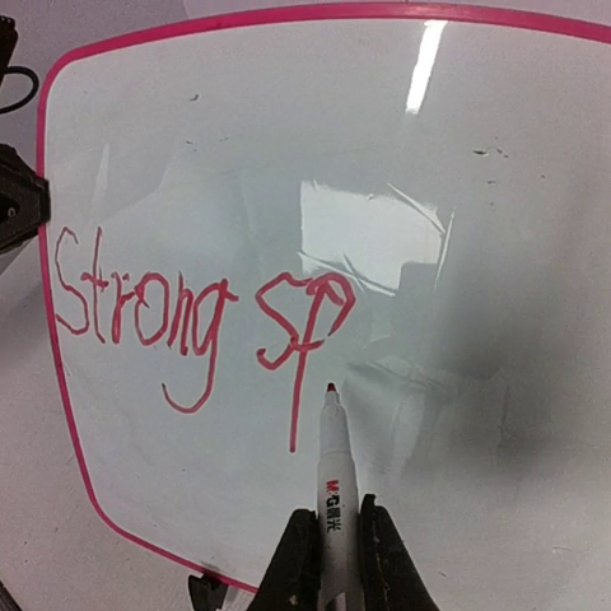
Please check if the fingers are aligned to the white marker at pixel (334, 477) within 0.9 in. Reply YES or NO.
YES
